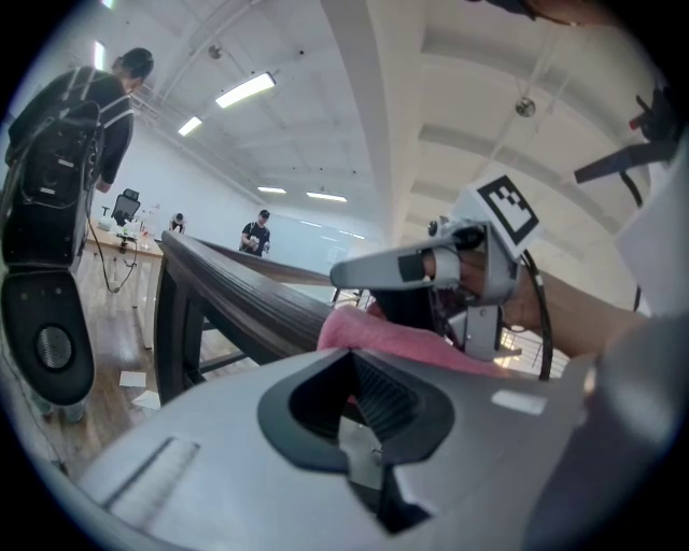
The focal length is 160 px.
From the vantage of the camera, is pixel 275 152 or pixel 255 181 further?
pixel 255 181

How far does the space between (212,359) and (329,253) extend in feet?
15.11

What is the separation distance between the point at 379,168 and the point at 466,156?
2.19m

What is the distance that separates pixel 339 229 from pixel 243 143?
3.91m

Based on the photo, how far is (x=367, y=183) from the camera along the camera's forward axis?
4081 millimetres

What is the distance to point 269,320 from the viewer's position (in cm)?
14.2

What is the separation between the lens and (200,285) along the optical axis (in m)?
0.17

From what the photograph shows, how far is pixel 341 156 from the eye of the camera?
3394 millimetres

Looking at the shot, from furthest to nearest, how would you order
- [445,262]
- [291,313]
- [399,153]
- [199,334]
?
1. [399,153]
2. [199,334]
3. [291,313]
4. [445,262]

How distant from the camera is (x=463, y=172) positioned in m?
2.52

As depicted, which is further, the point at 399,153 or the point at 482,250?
the point at 399,153

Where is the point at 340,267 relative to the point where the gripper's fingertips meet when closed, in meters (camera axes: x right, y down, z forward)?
(-0.013, -0.054, 0.028)

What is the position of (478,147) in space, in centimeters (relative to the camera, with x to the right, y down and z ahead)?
(209.5, -191.1, 181.9)

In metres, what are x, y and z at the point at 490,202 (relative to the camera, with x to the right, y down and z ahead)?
(0.116, -0.053, 0.102)

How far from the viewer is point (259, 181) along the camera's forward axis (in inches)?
206.22

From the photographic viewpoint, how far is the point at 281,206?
19.112ft

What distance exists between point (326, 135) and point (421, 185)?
240.2 cm

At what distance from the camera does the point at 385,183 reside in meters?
1.56

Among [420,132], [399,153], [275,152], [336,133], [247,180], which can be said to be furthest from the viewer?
[247,180]

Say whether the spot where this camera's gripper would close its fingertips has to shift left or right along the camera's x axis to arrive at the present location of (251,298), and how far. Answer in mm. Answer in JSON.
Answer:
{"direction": "left", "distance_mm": 107}

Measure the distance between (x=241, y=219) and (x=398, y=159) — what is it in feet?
19.24

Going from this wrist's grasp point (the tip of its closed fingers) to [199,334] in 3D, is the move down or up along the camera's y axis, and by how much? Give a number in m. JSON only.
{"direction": "down", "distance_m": 0.062}

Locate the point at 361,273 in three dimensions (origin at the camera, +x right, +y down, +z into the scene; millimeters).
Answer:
(12, 5, 131)

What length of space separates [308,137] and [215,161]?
10.023 ft

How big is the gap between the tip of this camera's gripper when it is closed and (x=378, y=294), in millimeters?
49

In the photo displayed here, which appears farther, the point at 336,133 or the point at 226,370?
the point at 336,133

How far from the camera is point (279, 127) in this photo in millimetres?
2829
